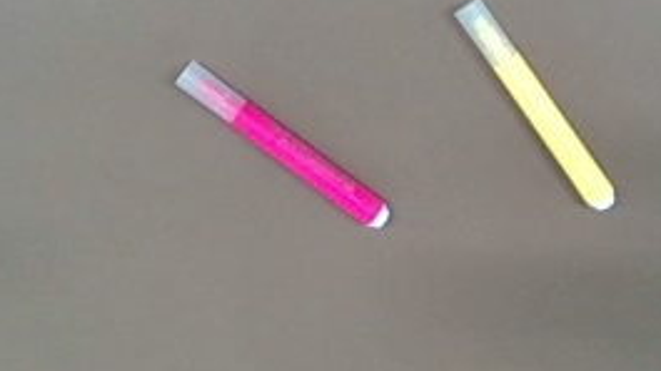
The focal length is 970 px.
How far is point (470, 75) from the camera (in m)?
0.508
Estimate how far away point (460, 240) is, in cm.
52.7
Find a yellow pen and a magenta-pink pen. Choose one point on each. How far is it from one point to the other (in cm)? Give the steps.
Yellow pen: pixel (512, 68), depth ≈ 50.0 cm
Magenta-pink pen: pixel (245, 118), depth ≈ 50.6 cm
Difference across the image ≈ 14.1 cm
Depth difference = 50.6 − 50.0 = 0.6 cm
Distance = √(difference across the image² + depth difference²) = √(14.1² + 0.6²) = 14.1 cm
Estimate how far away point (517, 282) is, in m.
0.532
